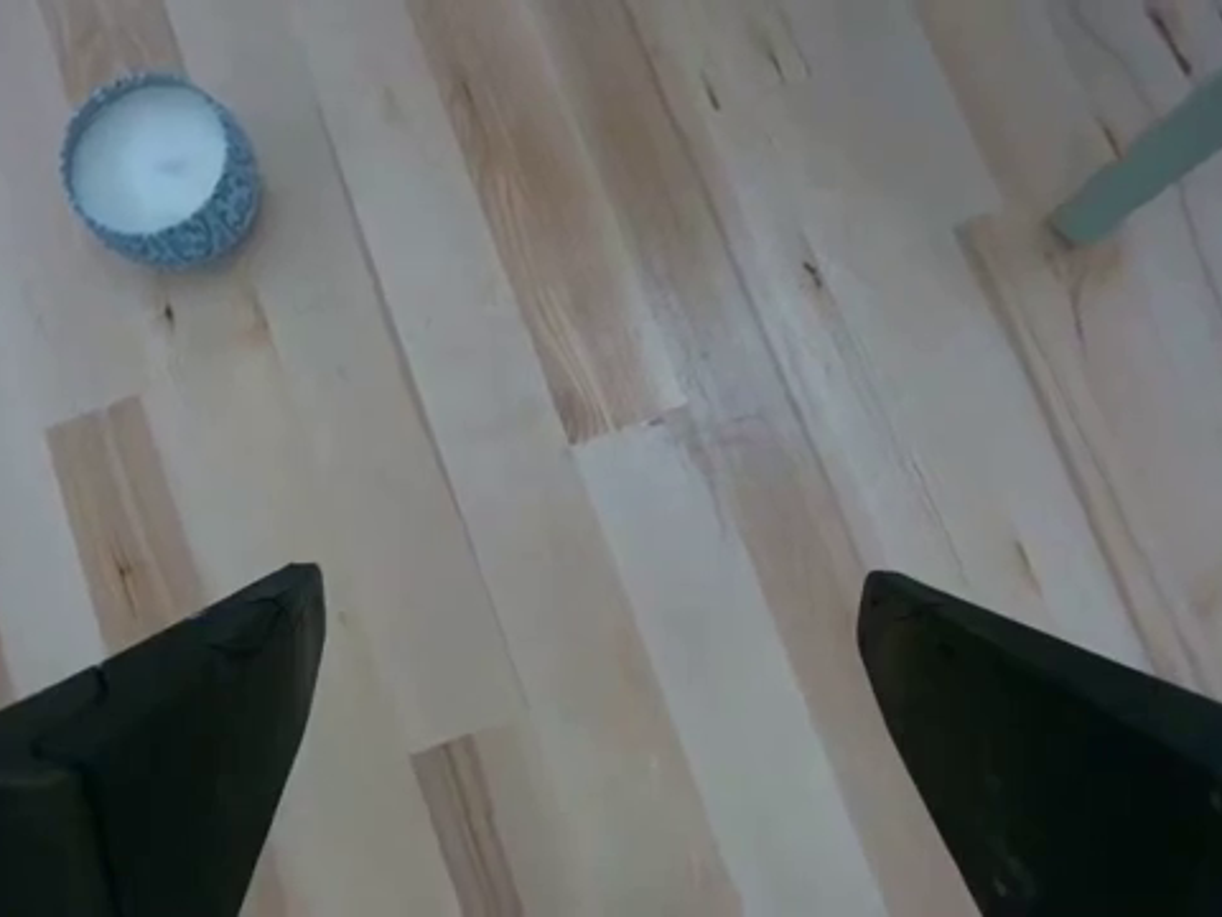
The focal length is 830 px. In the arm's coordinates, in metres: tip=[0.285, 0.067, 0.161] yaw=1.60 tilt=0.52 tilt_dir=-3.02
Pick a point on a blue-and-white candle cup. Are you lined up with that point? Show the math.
Blue-and-white candle cup: at (156, 164)
Going straight down, the gripper lands at: (576, 593)
Gap right in the picture ≈ -0.141 m
Gap up in the picture ≈ 0.143 m
Picture right, in the arm's axes = (cos(yaw), sin(yaw)) = (cos(1.60), sin(1.60)) = (-0.029, 1.000)
Picture up, in the arm's axes = (-sin(yaw), cos(yaw)) = (-1.000, -0.029)
Move = gap right × picture right + gap up × picture up = -0.141 × (-0.029, 1.000) + 0.143 × (-1.000, -0.029) = (-0.139, -0.145) m
Target = tip + move = (0.285, 0.067) + (-0.139, -0.145) = (0.146, -0.078) m
Distance to move = √((-0.139)² + (-0.145)²) = 0.201 m
Lined up (within 0.02 m)? 0.201 ≥ 0.02, so no
